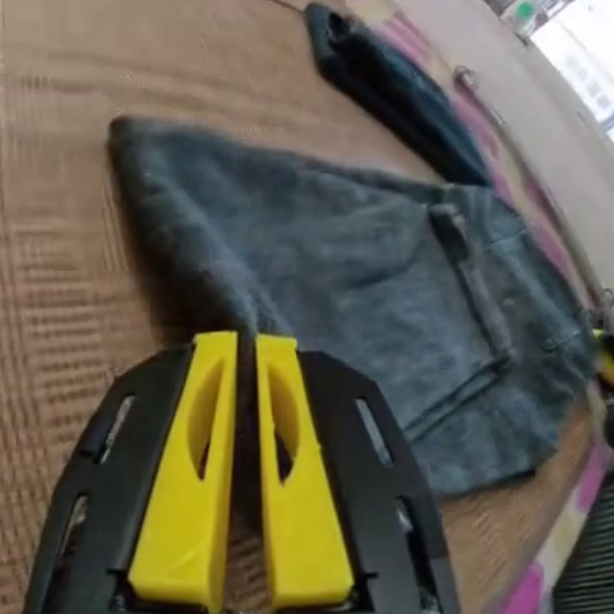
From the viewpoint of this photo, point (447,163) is 52.1 cm away.
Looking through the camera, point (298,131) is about 34.0 cm away.
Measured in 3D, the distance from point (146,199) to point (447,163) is 44.0 cm.
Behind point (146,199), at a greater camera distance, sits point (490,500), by 9.4 cm.
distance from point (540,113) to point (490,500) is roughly 120.2 cm
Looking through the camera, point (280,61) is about 39.5 cm away.
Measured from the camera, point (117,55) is 24.6 cm away.
